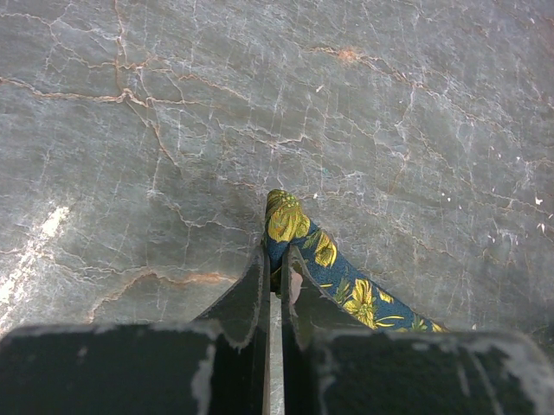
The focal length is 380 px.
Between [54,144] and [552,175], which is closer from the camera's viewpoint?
[54,144]

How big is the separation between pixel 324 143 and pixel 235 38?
0.279 feet

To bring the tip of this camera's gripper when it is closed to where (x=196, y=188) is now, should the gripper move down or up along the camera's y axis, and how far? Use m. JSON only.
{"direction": "up", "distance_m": 0.029}

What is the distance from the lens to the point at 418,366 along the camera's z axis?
0.031m

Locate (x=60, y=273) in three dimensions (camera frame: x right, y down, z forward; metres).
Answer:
(-0.103, 0.032, 0.178)

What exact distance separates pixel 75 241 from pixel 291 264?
0.121 m

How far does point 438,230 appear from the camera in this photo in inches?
11.19

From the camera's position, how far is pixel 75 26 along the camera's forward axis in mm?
190

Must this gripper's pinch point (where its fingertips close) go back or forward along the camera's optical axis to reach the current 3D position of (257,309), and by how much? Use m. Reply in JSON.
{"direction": "back", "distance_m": 0.064}

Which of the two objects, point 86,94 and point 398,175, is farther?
point 398,175

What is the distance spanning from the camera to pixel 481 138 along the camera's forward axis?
0.314 meters

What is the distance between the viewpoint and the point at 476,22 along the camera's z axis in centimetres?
32.3

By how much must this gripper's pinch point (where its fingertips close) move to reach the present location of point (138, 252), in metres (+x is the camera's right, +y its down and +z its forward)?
(-0.071, 0.005, 0.045)

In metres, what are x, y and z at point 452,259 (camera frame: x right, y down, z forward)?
(0.137, 0.041, 0.288)

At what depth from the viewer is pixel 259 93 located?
23.0 centimetres

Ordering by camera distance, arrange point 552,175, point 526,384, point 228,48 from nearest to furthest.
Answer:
point 526,384
point 228,48
point 552,175

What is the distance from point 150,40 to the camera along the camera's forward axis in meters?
0.205

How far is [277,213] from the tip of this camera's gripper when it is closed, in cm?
1.8

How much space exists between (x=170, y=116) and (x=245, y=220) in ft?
0.236

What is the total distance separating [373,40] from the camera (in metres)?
0.272

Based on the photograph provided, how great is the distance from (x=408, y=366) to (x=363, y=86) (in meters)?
0.259

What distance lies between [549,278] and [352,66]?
27.0 centimetres

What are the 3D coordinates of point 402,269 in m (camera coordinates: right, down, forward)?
(0.090, 0.044, 0.266)

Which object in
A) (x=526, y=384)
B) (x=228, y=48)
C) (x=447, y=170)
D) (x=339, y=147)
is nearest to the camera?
(x=526, y=384)

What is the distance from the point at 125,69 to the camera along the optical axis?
0.650ft

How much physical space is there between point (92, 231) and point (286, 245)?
104mm

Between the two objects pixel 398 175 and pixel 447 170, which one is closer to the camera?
pixel 398 175
